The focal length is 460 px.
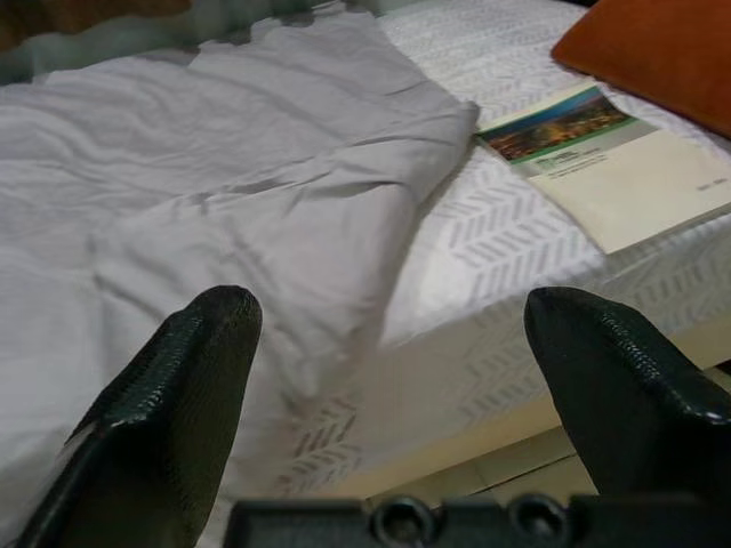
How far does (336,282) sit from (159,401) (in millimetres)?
342

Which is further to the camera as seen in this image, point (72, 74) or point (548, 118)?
point (72, 74)

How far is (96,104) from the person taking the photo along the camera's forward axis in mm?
855

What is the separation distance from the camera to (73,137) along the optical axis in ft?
2.51

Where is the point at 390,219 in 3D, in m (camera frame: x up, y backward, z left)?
(0.049, -0.452, -0.023)

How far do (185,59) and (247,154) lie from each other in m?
0.45

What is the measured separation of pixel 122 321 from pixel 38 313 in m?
0.16

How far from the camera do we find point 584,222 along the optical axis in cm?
49.2

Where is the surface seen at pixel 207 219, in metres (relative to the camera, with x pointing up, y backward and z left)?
(0.050, -0.456, 0.157)

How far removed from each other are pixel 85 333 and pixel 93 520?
1.504 feet

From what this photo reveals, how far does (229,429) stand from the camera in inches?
3.22

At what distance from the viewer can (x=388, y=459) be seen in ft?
1.73

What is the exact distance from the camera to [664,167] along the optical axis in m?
0.54

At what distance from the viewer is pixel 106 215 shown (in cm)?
59.2

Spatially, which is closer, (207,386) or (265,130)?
(207,386)

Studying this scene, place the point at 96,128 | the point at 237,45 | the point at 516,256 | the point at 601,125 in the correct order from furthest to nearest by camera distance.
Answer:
the point at 237,45
the point at 96,128
the point at 601,125
the point at 516,256

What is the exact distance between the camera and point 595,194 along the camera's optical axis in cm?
51.9

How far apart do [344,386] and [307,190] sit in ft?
0.67

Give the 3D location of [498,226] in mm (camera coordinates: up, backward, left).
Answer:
(47, -501, -143)

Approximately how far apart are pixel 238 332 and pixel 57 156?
31.78 inches

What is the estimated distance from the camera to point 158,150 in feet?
2.34

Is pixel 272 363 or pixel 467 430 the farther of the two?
pixel 467 430

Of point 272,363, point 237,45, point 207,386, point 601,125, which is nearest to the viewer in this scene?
point 207,386
